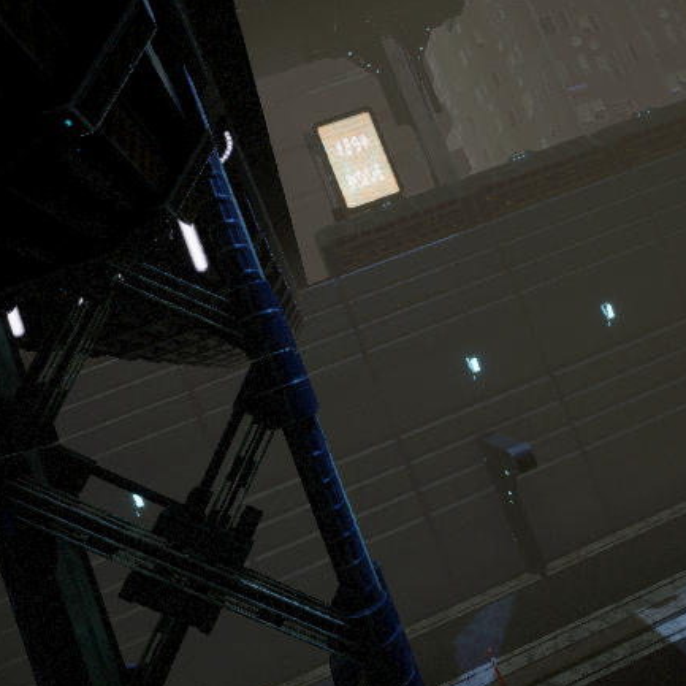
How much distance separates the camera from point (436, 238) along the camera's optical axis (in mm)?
18511

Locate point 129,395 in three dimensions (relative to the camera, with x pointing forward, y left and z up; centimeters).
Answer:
(1753, 711, -172)

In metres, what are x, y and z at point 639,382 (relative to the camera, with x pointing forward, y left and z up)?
(17.85, -10.79, -1.42)

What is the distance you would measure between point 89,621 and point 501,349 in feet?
51.2

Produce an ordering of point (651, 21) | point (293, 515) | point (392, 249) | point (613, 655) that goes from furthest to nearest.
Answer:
point (651, 21), point (392, 249), point (293, 515), point (613, 655)

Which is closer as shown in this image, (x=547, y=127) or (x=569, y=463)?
(x=569, y=463)

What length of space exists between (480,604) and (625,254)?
1337 centimetres

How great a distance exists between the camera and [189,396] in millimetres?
17587

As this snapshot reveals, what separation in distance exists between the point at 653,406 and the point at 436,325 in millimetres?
8425

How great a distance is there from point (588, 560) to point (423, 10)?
2365 cm

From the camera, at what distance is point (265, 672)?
17.2 m

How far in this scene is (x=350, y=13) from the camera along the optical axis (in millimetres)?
21675

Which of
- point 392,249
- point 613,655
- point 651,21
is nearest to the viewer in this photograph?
point 613,655

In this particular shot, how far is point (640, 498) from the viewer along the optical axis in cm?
1777

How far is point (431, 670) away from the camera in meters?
14.5

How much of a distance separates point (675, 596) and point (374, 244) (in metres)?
13.9

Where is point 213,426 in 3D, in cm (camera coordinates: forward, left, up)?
(1751, 433, -280)

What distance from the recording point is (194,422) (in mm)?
17511

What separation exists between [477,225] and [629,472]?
10518mm

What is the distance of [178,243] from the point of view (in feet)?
20.4

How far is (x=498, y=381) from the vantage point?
1798 centimetres

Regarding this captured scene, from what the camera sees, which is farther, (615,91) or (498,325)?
(615,91)

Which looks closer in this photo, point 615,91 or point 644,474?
point 644,474
